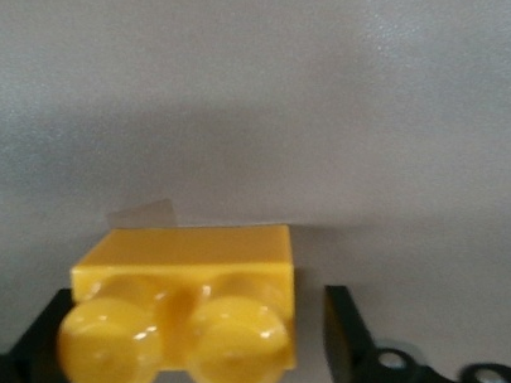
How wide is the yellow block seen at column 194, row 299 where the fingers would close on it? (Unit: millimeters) That'd be about 59 millimeters.
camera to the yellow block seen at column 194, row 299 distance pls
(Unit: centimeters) 13.6 centimeters from the camera.
